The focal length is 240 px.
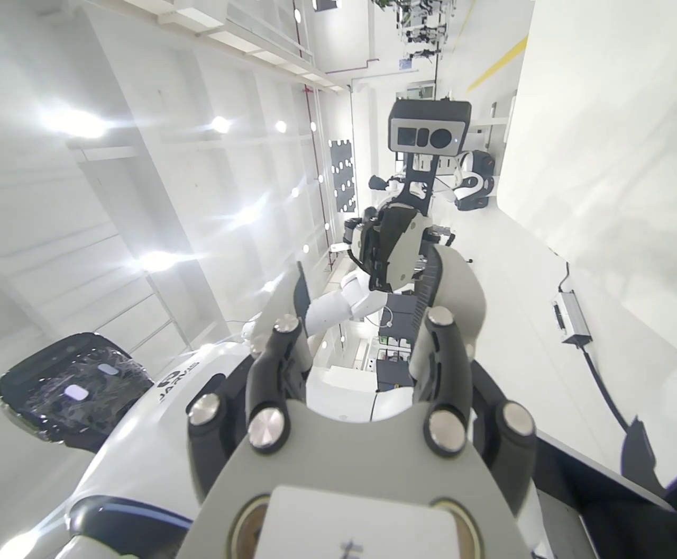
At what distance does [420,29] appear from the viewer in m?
5.429

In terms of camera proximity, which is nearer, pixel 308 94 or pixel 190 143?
pixel 190 143

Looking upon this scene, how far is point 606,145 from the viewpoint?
291 millimetres

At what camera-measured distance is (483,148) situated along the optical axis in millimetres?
2728

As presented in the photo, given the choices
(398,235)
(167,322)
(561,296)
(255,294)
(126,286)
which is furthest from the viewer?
(255,294)

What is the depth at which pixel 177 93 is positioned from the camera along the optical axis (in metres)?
3.482

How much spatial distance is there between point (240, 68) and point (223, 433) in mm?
6196

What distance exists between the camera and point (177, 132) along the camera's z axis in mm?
3375

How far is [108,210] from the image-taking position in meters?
2.782

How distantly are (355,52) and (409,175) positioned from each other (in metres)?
7.724

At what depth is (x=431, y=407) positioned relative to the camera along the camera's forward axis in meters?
0.069

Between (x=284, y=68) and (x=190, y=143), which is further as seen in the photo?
(x=284, y=68)

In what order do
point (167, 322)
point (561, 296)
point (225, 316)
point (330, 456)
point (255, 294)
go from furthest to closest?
point (255, 294) > point (225, 316) > point (167, 322) > point (561, 296) > point (330, 456)

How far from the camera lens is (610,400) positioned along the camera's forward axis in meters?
1.033

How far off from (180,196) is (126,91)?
122.1cm

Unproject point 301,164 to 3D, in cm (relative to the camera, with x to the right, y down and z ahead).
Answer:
(-159.4, -267.9, 650.0)

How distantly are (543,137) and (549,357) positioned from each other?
5.262 ft

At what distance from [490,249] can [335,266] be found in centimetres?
585.9

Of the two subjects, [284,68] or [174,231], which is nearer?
[174,231]

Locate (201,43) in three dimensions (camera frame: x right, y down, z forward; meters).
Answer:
(-2.299, -3.198, 3.450)

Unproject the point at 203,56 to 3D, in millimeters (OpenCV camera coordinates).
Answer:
(-2458, -3237, 3729)

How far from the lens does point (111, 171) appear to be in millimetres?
2832

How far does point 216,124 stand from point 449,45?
4906mm
